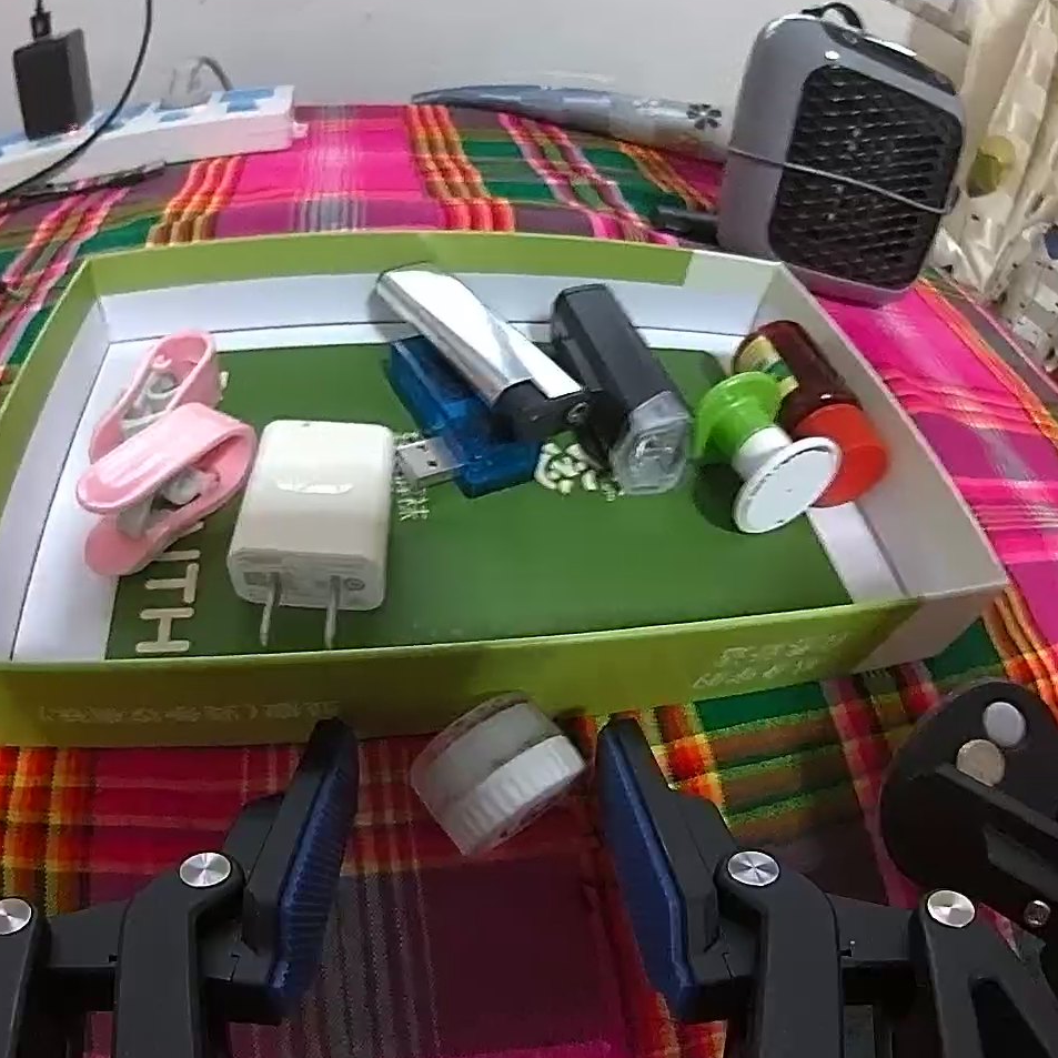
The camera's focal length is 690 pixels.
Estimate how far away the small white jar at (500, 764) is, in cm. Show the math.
Real size ~ 2.6 cm
Opposite edges: (433, 820), (553, 721)
Apparent size = sqrt((553 - 433)**2 + (820 - 721)**2) = 156 px
Distance from the camera = focal length * real size / apparent size = 690 * 2.6 / 156 = 11.5 cm
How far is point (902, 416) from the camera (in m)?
0.166
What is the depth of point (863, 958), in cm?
6.2
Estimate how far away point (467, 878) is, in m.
0.117
